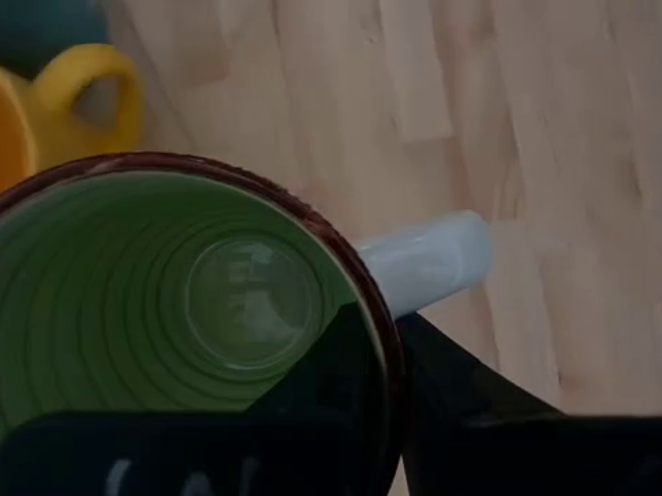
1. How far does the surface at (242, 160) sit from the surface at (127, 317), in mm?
280 millimetres
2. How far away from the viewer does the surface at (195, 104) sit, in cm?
39.6 centimetres
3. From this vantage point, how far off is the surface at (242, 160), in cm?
39.1 centimetres
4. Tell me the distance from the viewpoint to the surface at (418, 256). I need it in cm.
10.5 centimetres
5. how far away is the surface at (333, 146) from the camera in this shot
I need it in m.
0.386 metres
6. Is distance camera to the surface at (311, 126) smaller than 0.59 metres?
yes
